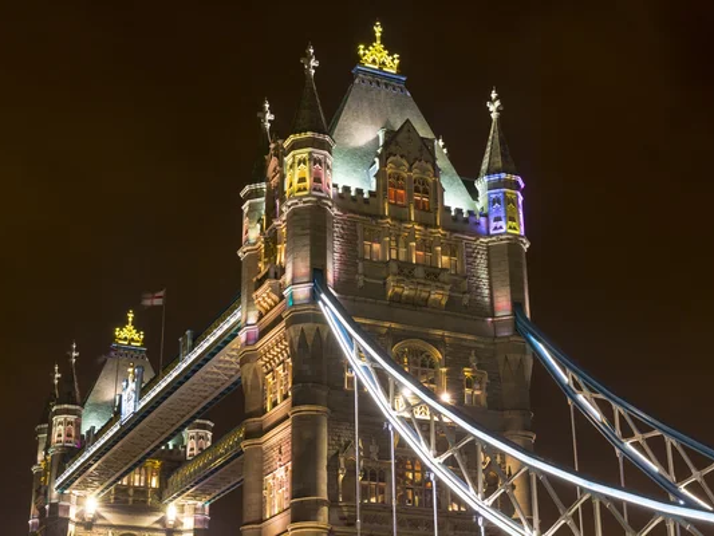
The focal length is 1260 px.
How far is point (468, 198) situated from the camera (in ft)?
151

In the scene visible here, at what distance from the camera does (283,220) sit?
141ft

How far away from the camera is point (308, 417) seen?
38884 millimetres

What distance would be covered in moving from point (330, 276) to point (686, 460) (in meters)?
12.9

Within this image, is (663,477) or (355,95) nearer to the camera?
(663,477)

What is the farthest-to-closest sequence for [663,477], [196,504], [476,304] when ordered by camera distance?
[196,504]
[476,304]
[663,477]

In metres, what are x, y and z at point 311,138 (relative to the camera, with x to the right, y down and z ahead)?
(-1.55, -4.41, 42.85)

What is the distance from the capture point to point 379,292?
1662 inches

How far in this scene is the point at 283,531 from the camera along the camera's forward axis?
131ft

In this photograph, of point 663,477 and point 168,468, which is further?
point 168,468

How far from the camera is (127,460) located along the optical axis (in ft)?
233

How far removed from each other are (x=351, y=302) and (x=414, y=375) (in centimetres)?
321

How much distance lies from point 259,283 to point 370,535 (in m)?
10.7

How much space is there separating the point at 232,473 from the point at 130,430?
5862mm

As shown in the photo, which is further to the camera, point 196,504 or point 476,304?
point 196,504

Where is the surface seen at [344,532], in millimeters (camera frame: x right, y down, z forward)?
(-367, 8055, 38253)

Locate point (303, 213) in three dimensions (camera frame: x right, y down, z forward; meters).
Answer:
(-1.78, -1.80, 41.73)

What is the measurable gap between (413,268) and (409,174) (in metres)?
3.74

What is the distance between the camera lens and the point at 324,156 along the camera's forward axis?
42945 millimetres

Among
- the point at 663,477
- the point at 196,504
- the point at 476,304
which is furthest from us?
the point at 196,504

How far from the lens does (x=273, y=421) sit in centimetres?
4189

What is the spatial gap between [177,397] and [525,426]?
73.8 ft

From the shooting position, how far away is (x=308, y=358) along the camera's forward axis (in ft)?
131
